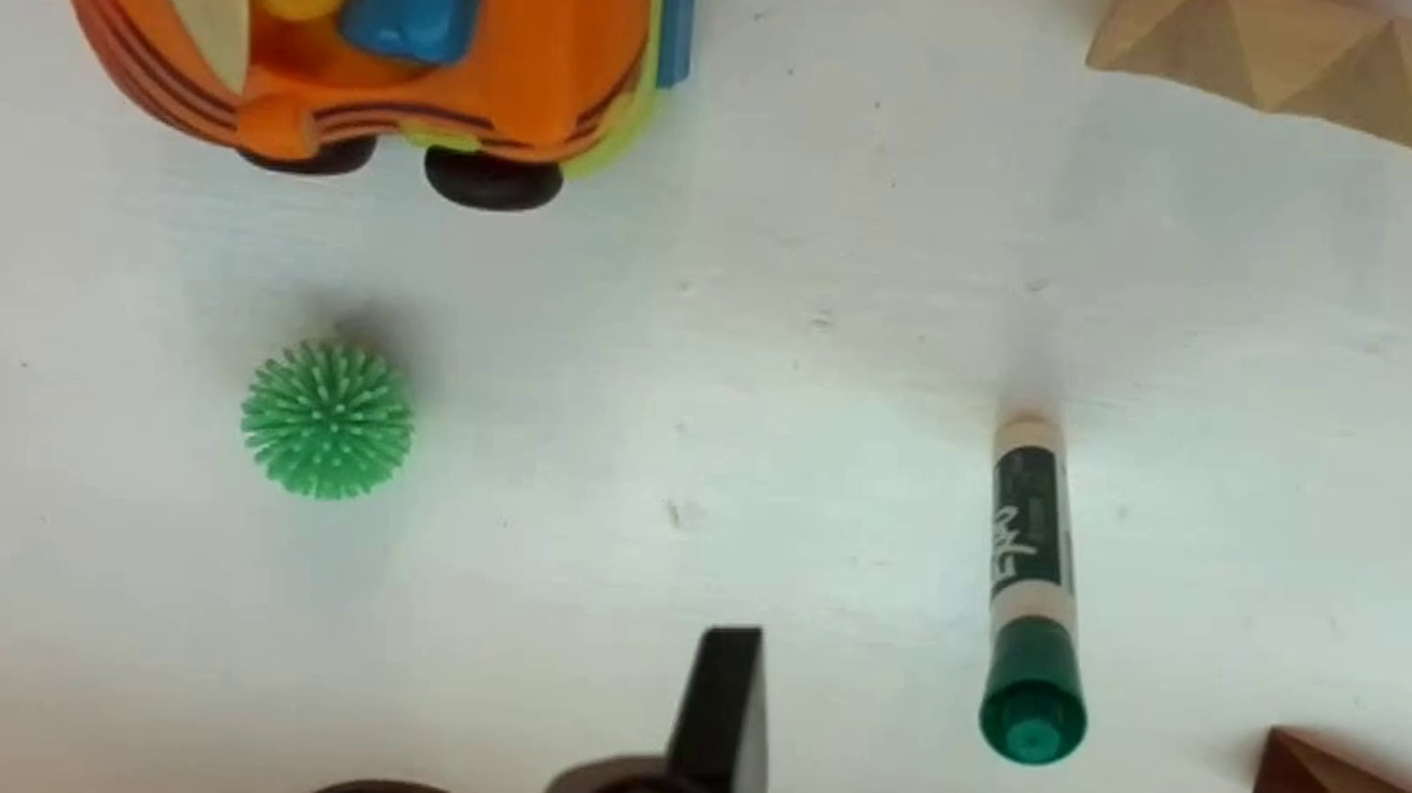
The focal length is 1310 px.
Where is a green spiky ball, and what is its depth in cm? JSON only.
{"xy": [327, 418], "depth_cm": 30.1}
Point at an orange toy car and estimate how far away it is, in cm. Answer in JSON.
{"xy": [440, 6], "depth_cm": 23.7}
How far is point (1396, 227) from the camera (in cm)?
29.0
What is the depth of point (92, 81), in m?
0.30
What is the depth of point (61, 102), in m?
0.30
